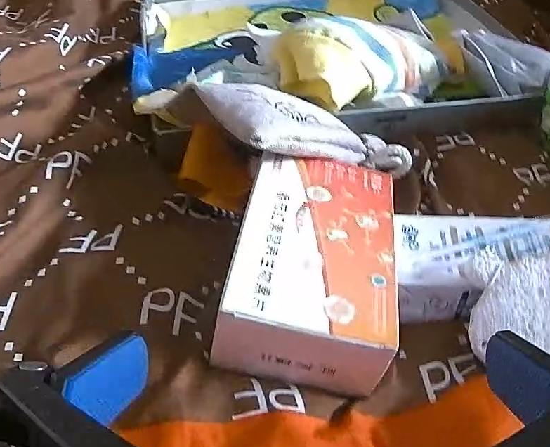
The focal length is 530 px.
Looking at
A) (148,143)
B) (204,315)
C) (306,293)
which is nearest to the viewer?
(306,293)

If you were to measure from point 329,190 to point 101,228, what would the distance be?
13.5 centimetres

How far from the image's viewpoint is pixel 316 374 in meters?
0.228

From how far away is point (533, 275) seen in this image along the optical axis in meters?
0.249

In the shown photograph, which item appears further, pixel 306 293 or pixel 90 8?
pixel 90 8

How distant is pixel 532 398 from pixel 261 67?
335 mm

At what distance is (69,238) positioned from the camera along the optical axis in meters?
0.288

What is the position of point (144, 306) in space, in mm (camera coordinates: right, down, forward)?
(-65, 41, 255)

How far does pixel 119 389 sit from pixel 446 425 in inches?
6.35

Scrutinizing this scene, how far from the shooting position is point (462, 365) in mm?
257

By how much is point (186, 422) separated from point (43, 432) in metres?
0.139

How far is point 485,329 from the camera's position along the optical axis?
243mm

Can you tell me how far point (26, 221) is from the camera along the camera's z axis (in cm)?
26.8

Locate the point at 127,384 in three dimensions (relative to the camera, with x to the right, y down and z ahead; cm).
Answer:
(-3.9, 4.2, 12.9)

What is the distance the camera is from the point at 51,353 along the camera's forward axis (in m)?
0.226

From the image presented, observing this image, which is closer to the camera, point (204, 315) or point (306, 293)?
point (306, 293)

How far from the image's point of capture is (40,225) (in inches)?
11.08
